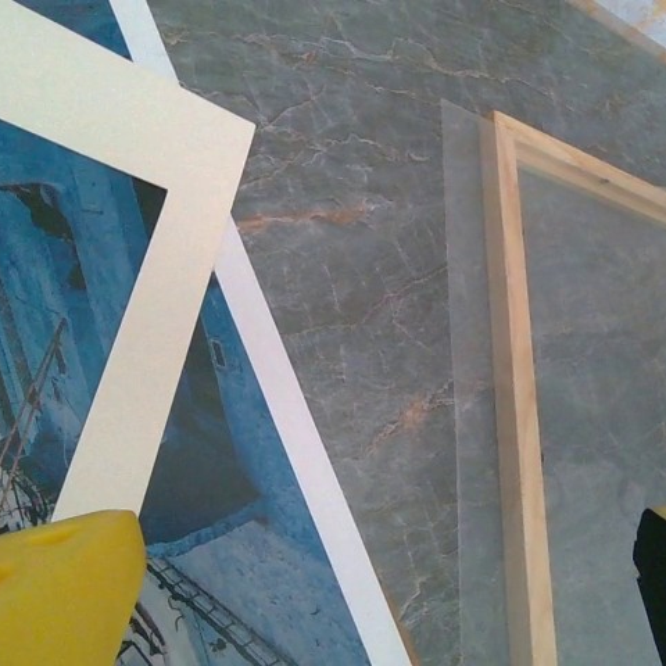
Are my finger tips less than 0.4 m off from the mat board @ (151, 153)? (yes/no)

Yes

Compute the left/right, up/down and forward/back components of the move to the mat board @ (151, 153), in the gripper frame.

0.096 m left / 0.042 m up / 0.158 m forward

